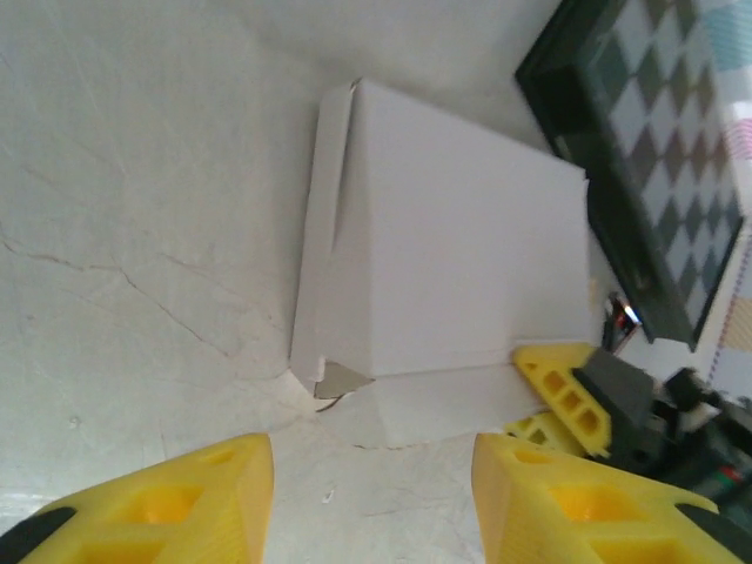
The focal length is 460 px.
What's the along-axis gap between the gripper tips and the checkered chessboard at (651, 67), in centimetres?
The checkered chessboard at (651, 67) is 30.4cm ahead.
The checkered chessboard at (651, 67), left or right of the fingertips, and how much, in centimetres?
From here, 20.8cm right.
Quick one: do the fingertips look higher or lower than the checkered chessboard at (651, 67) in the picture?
The fingertips are lower in the picture.
